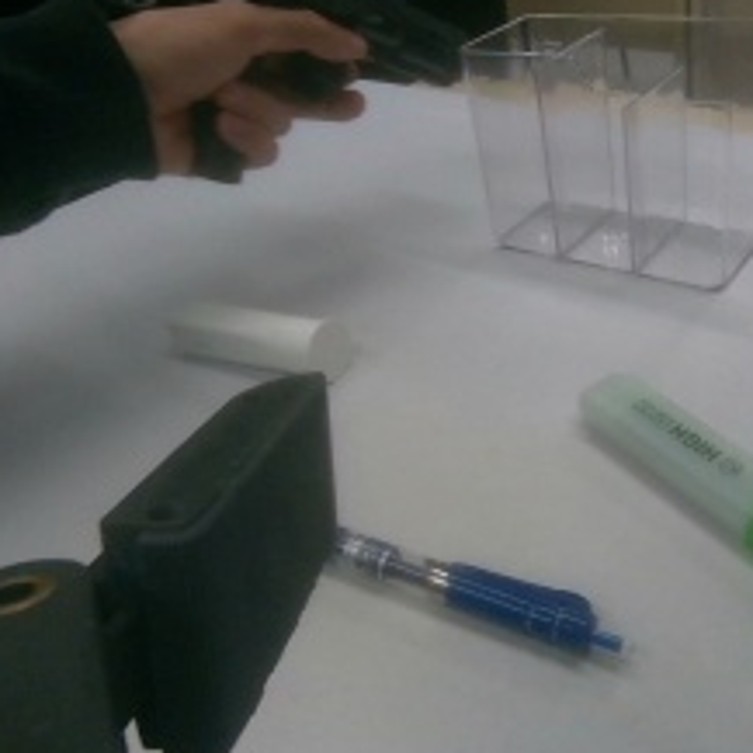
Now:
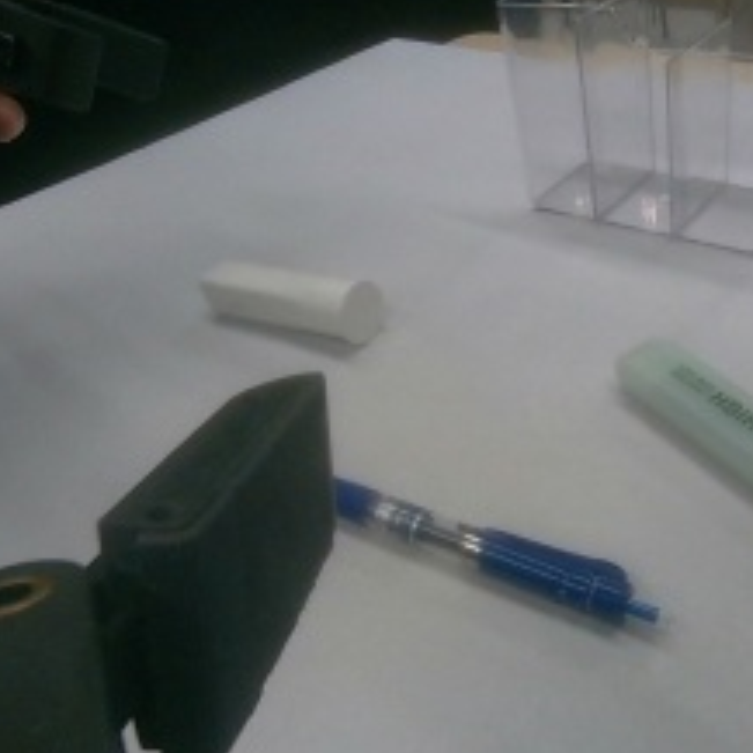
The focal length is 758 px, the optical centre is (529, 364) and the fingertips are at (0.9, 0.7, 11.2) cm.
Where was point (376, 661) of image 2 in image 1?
[345, 697]
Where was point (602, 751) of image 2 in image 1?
out of view
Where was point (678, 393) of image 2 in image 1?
[639, 426]
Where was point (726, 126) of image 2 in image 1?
[683, 167]
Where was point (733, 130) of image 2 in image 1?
[689, 170]
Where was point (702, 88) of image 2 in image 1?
[658, 130]
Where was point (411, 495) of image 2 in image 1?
[379, 531]
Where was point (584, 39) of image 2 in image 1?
[544, 84]
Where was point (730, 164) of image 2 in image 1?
[687, 203]
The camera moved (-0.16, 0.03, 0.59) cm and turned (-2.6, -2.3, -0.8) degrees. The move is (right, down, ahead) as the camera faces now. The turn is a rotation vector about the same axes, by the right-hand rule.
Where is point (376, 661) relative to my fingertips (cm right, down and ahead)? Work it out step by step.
Same point in image 1: (345, 697)
Lens distortion: small
Corrected for the turn = (345, 697) rotated by (2.6, 2.3, 0.8) degrees = (376, 652)
Disparity in y = 652 - 661 = -9 px, too small to triangulate
Depth by eye ≈ 20.1 cm
Right of the camera = (x - centre x) × depth / focal length = (376 - 529) × 20.1 / 758 = -4.1 cm
Down from the camera = (y - centre y) × depth / focal length = (661 - 364) × 20.1 / 758 = 7.9 cm
From the fingertips = (right, down, depth) - fingertips = (-4.1, 7.9, 20.1) - (0.9, 0.7, 11.2) = (-5.0, 7.2, 8.9) cm
Between the fingers? no
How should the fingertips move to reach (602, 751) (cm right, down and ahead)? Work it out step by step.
Same point in image 1: out of view, so can't triangulate
Depth by eye ≈ 17.5 cm
Right of the camera = (x - centre x) × depth / focal length = (602 - 529) × 17.5 / 758 = 1.7 cm
Down from the camera = (y - centre y) × depth / focal length = (751 - 364) × 17.5 / 758 = 8.9 cm
From the fingertips = (right, down, depth) - fingertips = (1.7, 8.9, 17.5) - (0.9, 0.7, 11.2) = (0.8, 8.2, 6.3) cm
Between the fingers? no
